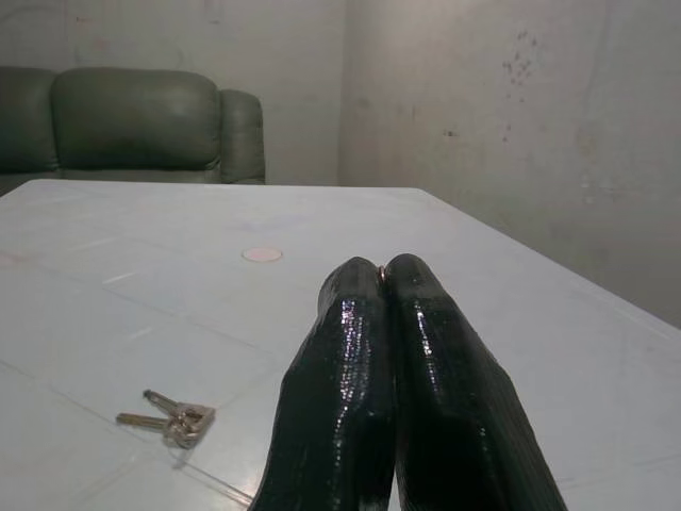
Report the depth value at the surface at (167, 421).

The surface at (167, 421) is at a depth of 26.4 cm.

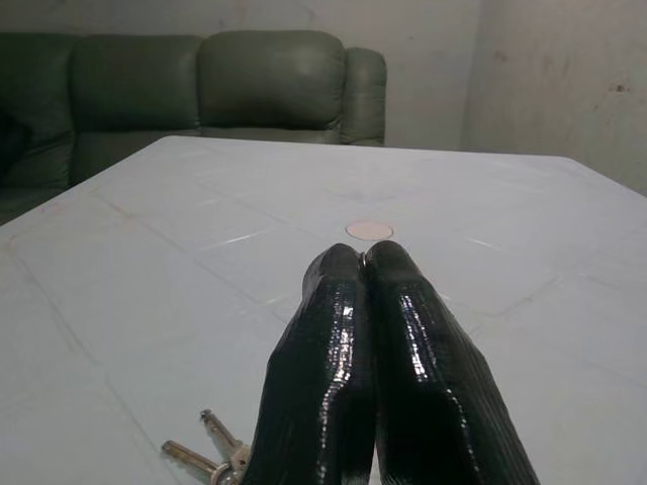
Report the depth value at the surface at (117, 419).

The surface at (117, 419) is at a depth of 21.2 cm.

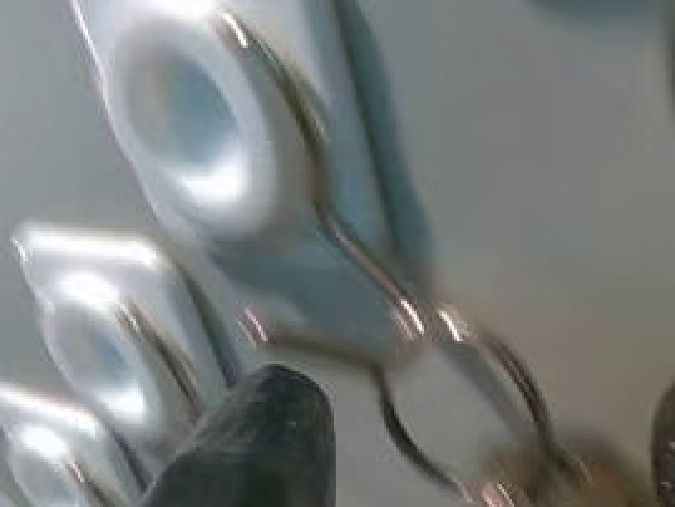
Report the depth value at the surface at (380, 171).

The surface at (380, 171) is at a depth of 11.9 cm.

